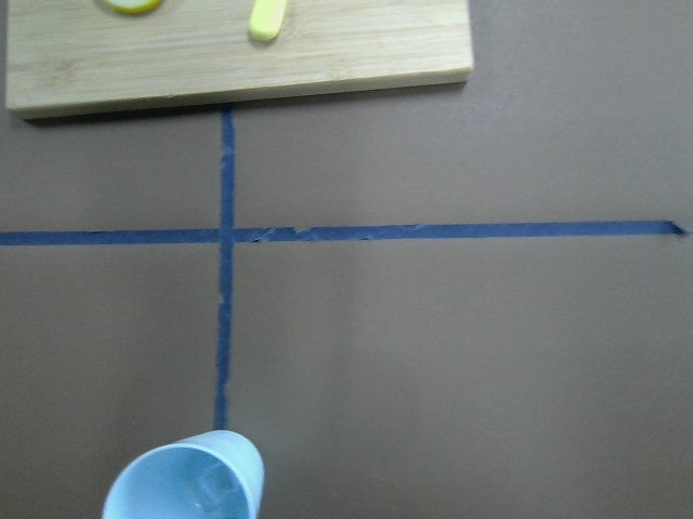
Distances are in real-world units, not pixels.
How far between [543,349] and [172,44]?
33.4 centimetres

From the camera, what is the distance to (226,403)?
340mm

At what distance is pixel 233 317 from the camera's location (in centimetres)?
34.7

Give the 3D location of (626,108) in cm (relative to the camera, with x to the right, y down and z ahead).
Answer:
(19.9, -10.7, 35.7)

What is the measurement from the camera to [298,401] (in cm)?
33.9

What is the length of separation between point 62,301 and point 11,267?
0.149 feet

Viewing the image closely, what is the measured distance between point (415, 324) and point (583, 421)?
5.02 inches

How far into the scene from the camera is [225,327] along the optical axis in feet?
1.135

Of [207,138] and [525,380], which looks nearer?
[525,380]

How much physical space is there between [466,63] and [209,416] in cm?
30.1

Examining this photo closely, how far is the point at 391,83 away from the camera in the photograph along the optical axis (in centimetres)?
35.5

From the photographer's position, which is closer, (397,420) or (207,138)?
(397,420)

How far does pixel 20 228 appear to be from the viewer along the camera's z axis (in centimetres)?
35.8

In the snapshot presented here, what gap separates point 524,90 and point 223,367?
0.949 feet

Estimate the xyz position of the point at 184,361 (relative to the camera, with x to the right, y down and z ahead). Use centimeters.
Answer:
(-11.2, 7.1, 34.4)

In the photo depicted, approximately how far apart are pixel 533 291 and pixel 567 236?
46mm

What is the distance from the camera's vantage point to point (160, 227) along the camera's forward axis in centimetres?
35.5

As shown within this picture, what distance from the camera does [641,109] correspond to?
35.6 cm

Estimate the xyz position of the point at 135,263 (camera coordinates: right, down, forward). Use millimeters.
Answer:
(-149, 4, 353)

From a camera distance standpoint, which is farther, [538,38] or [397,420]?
[538,38]

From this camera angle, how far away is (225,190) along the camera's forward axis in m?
0.357
